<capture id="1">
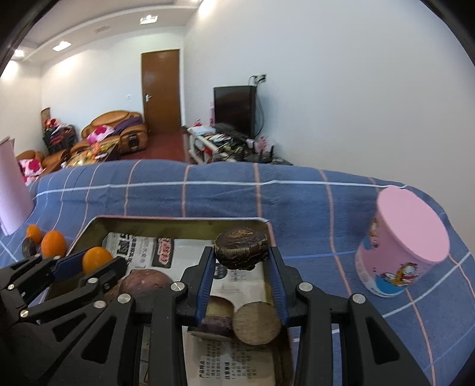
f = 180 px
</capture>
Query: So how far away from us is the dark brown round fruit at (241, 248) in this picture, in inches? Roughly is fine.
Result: 4
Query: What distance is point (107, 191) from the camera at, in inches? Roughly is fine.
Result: 9
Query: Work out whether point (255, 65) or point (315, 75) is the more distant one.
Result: point (255, 65)
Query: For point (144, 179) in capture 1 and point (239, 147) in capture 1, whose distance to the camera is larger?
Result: point (239, 147) in capture 1
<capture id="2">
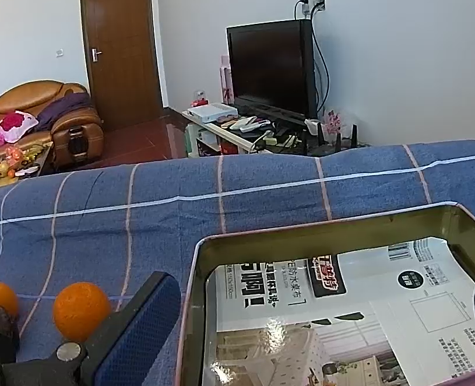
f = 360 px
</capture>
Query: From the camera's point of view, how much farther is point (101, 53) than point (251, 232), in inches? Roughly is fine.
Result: 141
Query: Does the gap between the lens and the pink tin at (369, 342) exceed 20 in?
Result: nope
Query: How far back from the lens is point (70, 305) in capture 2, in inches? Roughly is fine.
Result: 9
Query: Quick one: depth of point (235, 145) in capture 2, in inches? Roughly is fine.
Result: 73
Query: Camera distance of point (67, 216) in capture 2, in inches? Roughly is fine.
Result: 13
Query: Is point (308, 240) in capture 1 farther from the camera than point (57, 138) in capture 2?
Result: nope
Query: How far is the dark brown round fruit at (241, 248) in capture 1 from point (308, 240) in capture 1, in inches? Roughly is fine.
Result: 5
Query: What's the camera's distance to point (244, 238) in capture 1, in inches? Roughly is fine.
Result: 4
